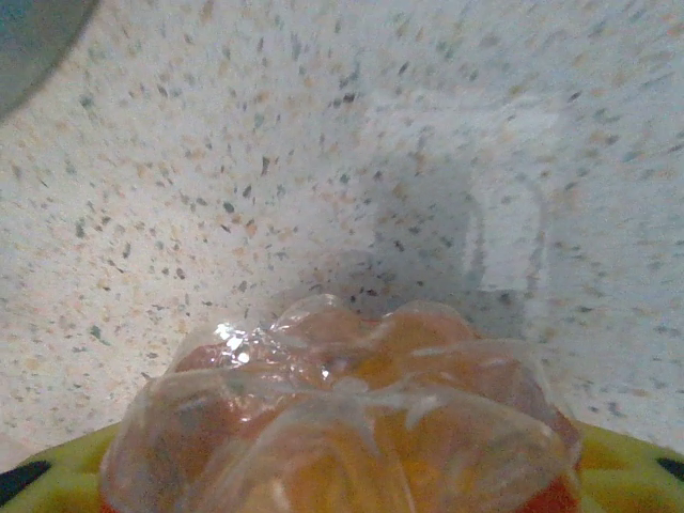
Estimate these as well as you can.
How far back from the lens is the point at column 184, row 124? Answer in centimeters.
about 11.4 cm

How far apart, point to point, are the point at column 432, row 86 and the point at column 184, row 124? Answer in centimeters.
about 6.7 cm

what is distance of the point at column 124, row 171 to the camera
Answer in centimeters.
about 11.8 cm

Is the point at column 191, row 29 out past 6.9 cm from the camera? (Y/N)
Y

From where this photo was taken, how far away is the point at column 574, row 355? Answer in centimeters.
about 10.7 cm

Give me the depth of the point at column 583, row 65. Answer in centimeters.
about 9.7 cm

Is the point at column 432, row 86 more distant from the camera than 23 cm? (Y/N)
N

